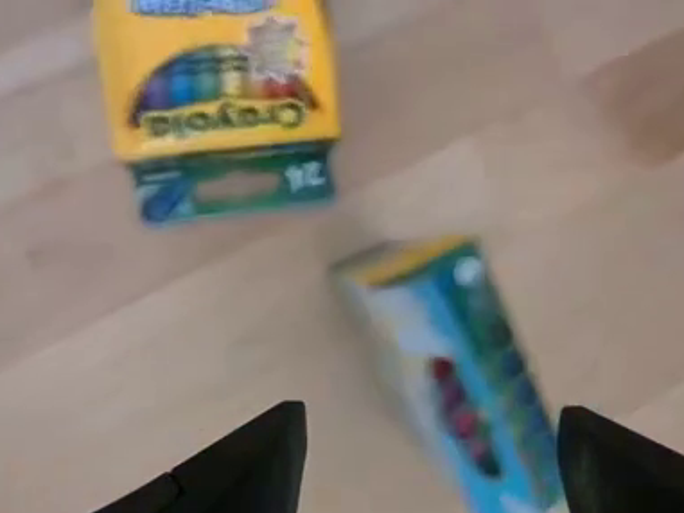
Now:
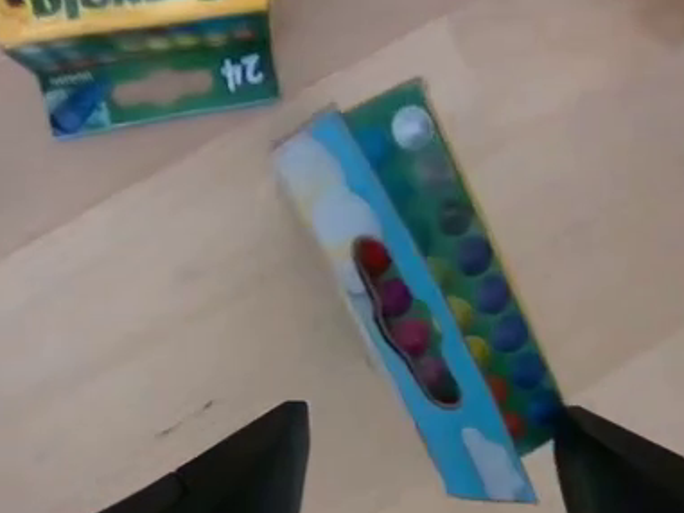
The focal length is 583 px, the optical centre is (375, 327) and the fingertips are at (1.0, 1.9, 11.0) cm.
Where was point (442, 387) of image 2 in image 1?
[487, 463]
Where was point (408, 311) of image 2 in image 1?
[461, 405]
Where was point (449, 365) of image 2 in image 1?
[495, 447]
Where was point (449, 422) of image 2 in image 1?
[492, 490]
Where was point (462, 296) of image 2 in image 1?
[505, 394]
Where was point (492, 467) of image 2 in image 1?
out of view
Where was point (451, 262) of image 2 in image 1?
[497, 368]
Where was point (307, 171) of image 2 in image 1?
[396, 308]
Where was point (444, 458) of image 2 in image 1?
out of view
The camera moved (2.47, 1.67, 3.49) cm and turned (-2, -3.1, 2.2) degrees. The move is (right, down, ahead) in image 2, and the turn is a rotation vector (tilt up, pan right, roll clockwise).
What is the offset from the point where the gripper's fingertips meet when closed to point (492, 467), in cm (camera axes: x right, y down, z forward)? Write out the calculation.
Same point in image 1: out of view, so can't triangulate
Depth by eye ≈ 9.9 cm
Right of the camera = (x - centre x) * depth / focal length = (492 - 375) * 9.9 / 583 = 2.0 cm
Down from the camera = (y - centre y) * depth / focal length = (467 - 327) * 9.9 / 583 = 2.4 cm
Offset = (right, down, depth) - fingertips = (2.0, 2.4, 9.9) - (1.0, 1.9, 11.0) = (1.0, 0.5, -1.1) cm
Between the fingers? yes
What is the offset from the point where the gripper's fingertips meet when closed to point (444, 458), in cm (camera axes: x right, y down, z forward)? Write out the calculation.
Same point in image 1: out of view, so can't triangulate
Depth by eye ≈ 10.3 cm
Right of the camera = (x - centre x) * depth / focal length = (444 - 375) * 10.3 / 583 = 1.2 cm
Down from the camera = (y - centre y) * depth / focal length = (458 - 327) * 10.3 / 583 = 2.3 cm
Offset = (right, down, depth) - fingertips = (1.2, 2.3, 10.3) - (1.0, 1.9, 11.0) = (0.2, 0.4, -0.7) cm
Between the fingers? yes
